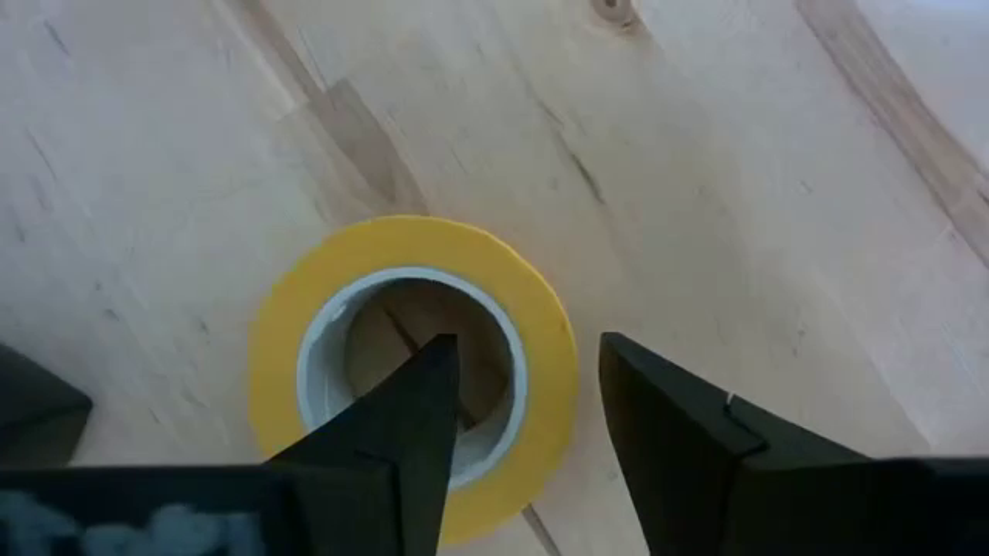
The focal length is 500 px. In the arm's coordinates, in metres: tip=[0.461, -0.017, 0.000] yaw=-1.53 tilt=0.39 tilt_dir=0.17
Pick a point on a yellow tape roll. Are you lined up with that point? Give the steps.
Yellow tape roll: pixel (541, 355)
Going straight down, the gripper lands at: (543, 364)
Error right in the picture ≈ -0.001 m
Error up in the picture ≈ 0.003 m
Picture right, in the arm's axes = (cos(yaw), sin(yaw)) = (cos(-1.53), sin(-1.53)) = (0.041, -0.999)
Picture up, in the arm's axes = (-sin(yaw), cos(yaw)) = (0.999, 0.041)
Move = error right × picture right + error up × picture up = -0.001 × (0.041, -0.999) + 0.003 × (0.999, 0.041) = (0.003, 0.001) m
Goal = tip + move = (0.461, -0.017) + (0.003, 0.001) = (0.464, -0.016) m
Length of the move = √(0.003² + 0.001²) = 0.003 m
Lined up (within 0.02 m)? 0.003 < 0.02, so yes
